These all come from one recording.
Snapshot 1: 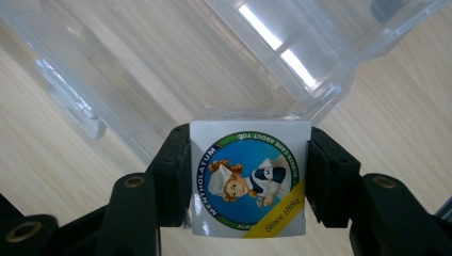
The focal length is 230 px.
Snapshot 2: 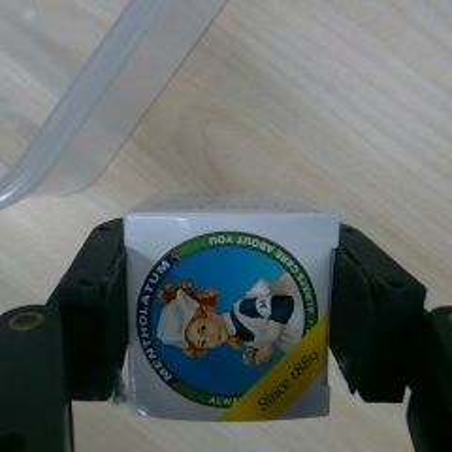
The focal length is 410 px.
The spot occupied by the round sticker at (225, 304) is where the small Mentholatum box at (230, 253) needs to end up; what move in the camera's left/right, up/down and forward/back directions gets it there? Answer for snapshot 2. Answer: 0.1 cm to the left, then 1.0 cm down, then 0.1 cm forward
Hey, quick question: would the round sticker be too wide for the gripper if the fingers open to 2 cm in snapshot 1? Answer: yes
